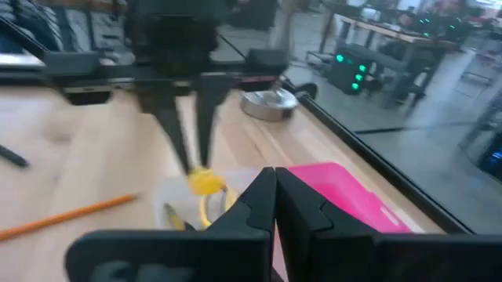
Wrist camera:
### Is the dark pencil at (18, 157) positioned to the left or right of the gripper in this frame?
That's left.

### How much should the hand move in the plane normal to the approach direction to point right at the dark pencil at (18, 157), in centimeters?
The sideways and vertical offset from the gripper's axis to the dark pencil at (18, 157) is 31.5 centimeters to the left and 8.2 centimeters down.

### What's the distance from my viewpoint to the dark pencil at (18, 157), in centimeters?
The dark pencil at (18, 157) sits about 32.9 centimeters away.

